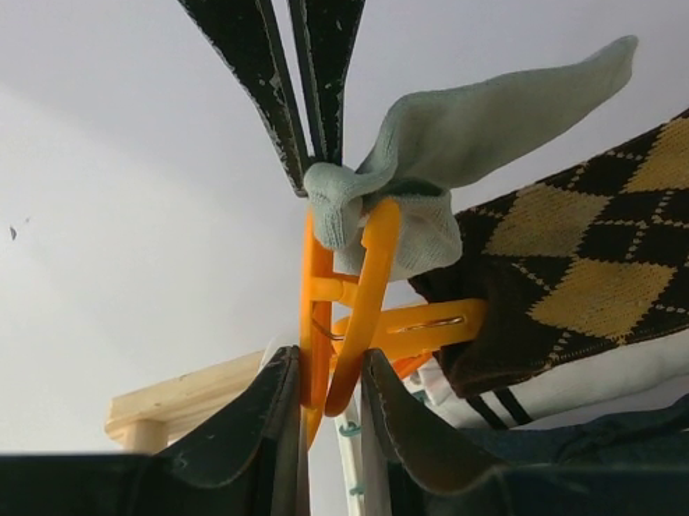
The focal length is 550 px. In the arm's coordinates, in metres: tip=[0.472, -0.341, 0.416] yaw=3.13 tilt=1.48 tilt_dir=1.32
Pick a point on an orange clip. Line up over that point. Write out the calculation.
Orange clip: at (356, 285)
Spot straight below the gripper: (330, 363)
Error right in the picture ≈ -0.016 m (measured parallel to the ground, though from here the point appears right of the landing spot)
Error up in the picture ≈ -0.008 m (measured parallel to the ground, though from here the point appears above the landing spot)
Picture right, in the arm's axes = (cos(yaw), sin(yaw)) = (cos(3.13), sin(3.13)) = (-1.000, 0.012)
Picture up, in the arm's axes = (-sin(yaw), cos(yaw)) = (-0.012, -1.000)
Move = error right · picture right + error up · picture up = -0.016 · (-1.000, 0.012) + (-0.008) · (-0.012, -1.000) = (0.016, 0.008) m
Goal = tip + move = (0.472, -0.341) + (0.016, 0.008) = (0.488, -0.333) m
Length of the move = √(0.016² + 0.008²) = 0.018 m
Already lined up (within 0.02 m)? 0.018 < 0.02, so yes
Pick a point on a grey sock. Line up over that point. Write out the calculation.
Grey sock: at (460, 130)
Spot straight below the gripper: (330, 363)
Error right in the picture ≈ -0.038 m (measured parallel to the ground, though from here the point appears right of the landing spot)
Error up in the picture ≈ -0.029 m (measured parallel to the ground, though from here the point appears above the landing spot)
Picture right, in the arm's axes = (cos(yaw), sin(yaw)) = (cos(3.13), sin(3.13)) = (-1.000, 0.012)
Picture up, in the arm's axes = (-sin(yaw), cos(yaw)) = (-0.012, -1.000)
Move = error right · picture right + error up · picture up = -0.038 · (-1.000, 0.012) + (-0.029) · (-0.012, -1.000) = (0.038, 0.029) m
Goal = tip + move = (0.472, -0.341) + (0.038, 0.029) = (0.510, -0.312) m
Length of the move = √(0.038² + 0.029²) = 0.048 m
Already lined up (within 0.02 m)? 0.048 ≥ 0.02, so no
